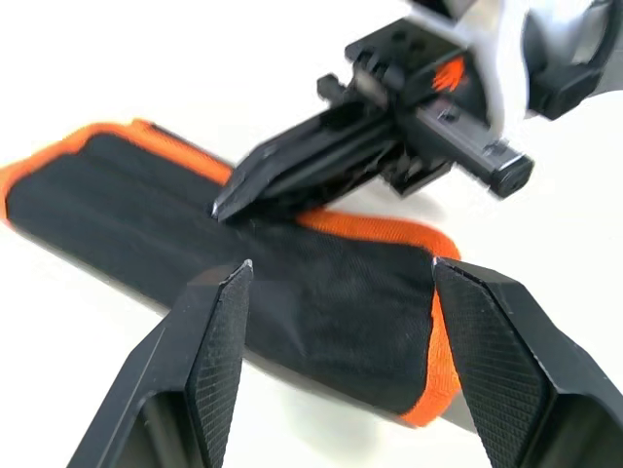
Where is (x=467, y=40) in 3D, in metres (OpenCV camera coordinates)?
(0.054, -0.067, 0.131)

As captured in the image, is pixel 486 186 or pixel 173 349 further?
pixel 486 186

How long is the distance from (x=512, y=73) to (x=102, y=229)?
6.59 inches

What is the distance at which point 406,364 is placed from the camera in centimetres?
13.3

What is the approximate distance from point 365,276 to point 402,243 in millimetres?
23

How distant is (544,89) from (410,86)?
61 millimetres

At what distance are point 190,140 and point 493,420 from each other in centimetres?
16.1

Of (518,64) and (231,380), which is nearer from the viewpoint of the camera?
(231,380)

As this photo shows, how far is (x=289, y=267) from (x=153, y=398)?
10.2 cm

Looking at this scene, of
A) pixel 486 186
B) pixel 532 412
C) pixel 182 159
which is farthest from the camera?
pixel 182 159

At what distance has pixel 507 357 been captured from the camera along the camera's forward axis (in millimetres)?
65

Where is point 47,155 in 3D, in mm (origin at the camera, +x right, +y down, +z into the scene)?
(-119, -35, 171)

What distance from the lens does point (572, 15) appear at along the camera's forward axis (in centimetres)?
14.4

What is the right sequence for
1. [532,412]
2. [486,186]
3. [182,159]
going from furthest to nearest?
[182,159]
[486,186]
[532,412]

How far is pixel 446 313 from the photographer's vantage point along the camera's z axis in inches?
3.70

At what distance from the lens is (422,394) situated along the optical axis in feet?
0.43

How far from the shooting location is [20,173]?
16.4 cm

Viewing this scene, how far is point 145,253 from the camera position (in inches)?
6.01

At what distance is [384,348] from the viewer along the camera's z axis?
5.40 inches

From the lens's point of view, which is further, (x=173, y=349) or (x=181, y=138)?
(x=181, y=138)

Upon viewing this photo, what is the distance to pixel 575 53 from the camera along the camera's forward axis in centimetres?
14.8

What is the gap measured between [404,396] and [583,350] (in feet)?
0.27

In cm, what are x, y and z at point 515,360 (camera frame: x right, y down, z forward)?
(3.3, 2.1, 6.2)
